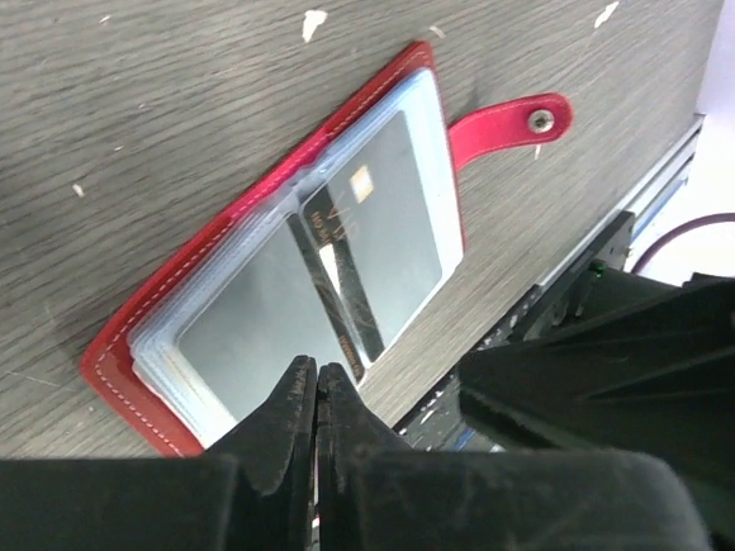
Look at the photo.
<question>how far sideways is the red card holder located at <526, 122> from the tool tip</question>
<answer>right 0.087m</answer>
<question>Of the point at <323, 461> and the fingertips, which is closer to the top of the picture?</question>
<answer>the fingertips</answer>
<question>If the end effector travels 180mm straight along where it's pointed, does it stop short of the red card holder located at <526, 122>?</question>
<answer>no</answer>
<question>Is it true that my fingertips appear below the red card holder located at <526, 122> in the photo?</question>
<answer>yes</answer>
